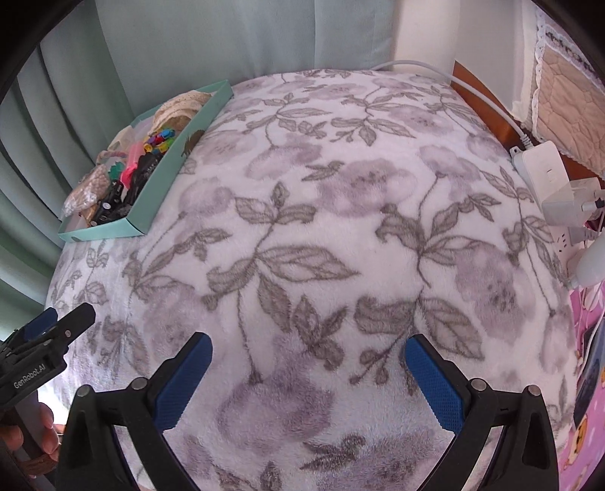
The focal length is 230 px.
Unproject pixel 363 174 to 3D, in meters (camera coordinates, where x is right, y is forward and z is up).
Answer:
(0.045, 0.171, 0.073)

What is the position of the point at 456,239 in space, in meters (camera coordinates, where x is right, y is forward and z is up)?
(0.103, 0.136, 0.019)

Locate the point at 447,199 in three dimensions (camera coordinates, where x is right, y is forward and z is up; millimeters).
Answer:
(109, 151, 51)

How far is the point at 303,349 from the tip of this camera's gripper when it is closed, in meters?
0.012

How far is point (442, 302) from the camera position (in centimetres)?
12.0

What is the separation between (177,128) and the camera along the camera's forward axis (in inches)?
8.86

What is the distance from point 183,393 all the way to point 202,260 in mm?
106

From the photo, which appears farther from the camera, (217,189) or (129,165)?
(129,165)

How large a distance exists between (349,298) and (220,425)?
110 mm

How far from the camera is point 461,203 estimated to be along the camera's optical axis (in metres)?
0.148

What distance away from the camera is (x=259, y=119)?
238 millimetres

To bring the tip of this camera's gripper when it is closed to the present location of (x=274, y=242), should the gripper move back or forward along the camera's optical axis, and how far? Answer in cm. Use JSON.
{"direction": "forward", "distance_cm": 2.6}

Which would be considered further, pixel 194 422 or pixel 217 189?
pixel 217 189

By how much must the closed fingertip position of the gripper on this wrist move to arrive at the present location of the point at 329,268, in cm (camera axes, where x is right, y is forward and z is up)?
(1.2, 1.2, 3.5)

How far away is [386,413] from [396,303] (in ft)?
0.207

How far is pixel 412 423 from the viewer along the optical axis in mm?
95

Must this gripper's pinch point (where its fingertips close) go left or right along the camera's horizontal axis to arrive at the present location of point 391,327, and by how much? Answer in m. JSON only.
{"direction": "right", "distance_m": 0.046}

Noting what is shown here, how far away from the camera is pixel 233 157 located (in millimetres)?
209

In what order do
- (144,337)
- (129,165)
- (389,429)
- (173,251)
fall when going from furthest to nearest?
(129,165) > (173,251) > (144,337) > (389,429)

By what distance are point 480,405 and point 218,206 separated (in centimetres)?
20.8

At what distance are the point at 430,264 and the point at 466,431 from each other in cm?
10.7

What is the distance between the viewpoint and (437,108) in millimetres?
212

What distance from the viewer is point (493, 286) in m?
0.117

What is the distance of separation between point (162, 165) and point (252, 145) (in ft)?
0.318

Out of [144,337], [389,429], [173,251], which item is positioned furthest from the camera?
[173,251]

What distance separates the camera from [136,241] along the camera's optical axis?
7.25 inches
